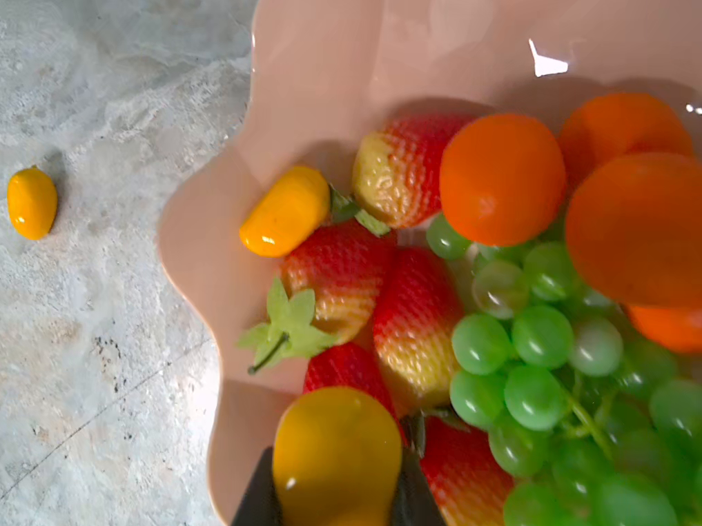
- What's the depth of point (184, 334) in this frame?
- It's 250 millimetres away.
- I'd like the distance from the camera to point (641, 411).
- It's about 152 millimetres away.
- Point (348, 357) — depth?
- The depth is 186 millimetres.
- What's the camera-distance offset of point (485, 96) beyond point (687, 346)?
- It's 38 millimetres deeper.
- Point (353, 81) or point (216, 23): which one is nearer the camera?
- That's point (353, 81).
- how far point (184, 334) from point (641, 411)
- I'd say 202 millimetres.
